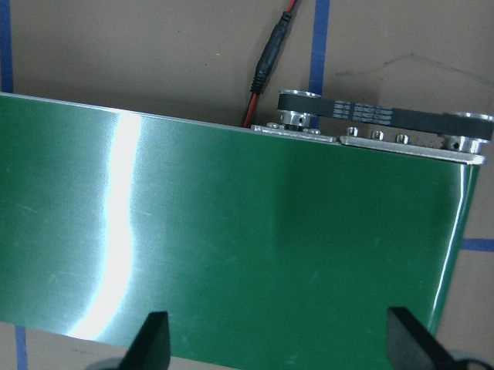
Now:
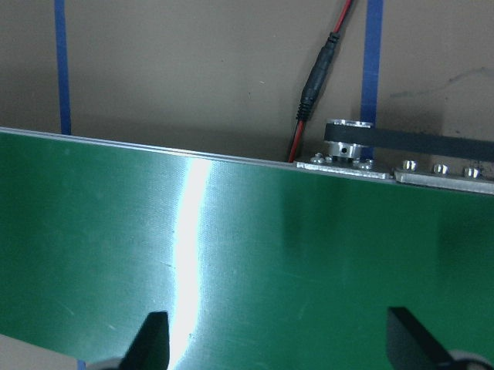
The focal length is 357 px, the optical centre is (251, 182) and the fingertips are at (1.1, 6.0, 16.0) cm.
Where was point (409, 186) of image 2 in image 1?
[353, 147]
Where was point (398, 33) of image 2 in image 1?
[343, 18]
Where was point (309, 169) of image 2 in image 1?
[265, 132]
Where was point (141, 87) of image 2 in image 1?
[92, 52]
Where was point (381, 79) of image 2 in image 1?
[327, 58]
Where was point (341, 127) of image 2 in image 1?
[293, 97]
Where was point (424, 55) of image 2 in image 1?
[364, 39]
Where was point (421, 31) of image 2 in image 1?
[362, 18]
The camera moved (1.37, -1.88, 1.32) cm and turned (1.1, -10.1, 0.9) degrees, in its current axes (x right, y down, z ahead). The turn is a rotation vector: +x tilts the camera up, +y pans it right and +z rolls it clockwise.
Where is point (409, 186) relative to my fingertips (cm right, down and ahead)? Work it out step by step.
Same point in image 1: (353, 147)
Lens distortion: small
Corrected for the turn = (353, 147) rotated by (-1.1, 10.1, -0.9) degrees = (425, 149)
Parallax in y = 149 − 186 = -37 px
Pixels from centre = 149 − 182 = -33 px
Depth = (focal length × move down − pixels from centre × move ahead) / parallax = (357 × (-1.88) − (-33) × 1.32) / (-37) = (-671.16 − (-43.56)) / (-37) = -627.6 / (-37) = 17.0 cm
Right of the camera = (x − centre x) × depth / focal length = (409 − 251) × 17.0 / 357 = 7.5 cm
Down from the camera = (y − centre y) × depth / focal length = (186 − 182) × 17.0 / 357 = 0.2 cm
Offset = (right, down, depth) − fingertips = (7.5, 0.2, 17.0) − (1.1, 6.0, 16.0) = (6.4, -5.8, 1.0) cm
Is that point where the fingertips would close? no
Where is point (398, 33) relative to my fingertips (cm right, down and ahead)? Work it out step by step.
Same point in image 1: (343, 18)
Lens distortion: small
Corrected for the turn = (343, 18) rotated by (-1.1, 10.1, -0.9) degrees = (410, 14)
Parallax in y = 14 − 33 = -19 px
Pixels from centre = 14 − 182 = -168 px
Depth = (focal length × move down − pixels from centre × move ahead) / parallax = (357 × (-1.88) − (-168) × 1.32) / (-19) = (-671.16 − (-221.76)) / (-19) = -449.4 / (-19) = 23.7 cm
Right of the camera = (x − centre x) × depth / focal length = (398 − 251) × 23.7 / 357 = 9.8 cm
Down from the camera = (y − centre y) × depth / focal length = (33 − 182) × 23.7 / 357 = -9.9 cm
Offset = (right, down, depth) − fingertips = (9.8, -9.9, 23.7) − (1.1, 6.0, 16.0) = (8.7, -15.9, 7.7) cm
Is that point where the fingertips would close? no
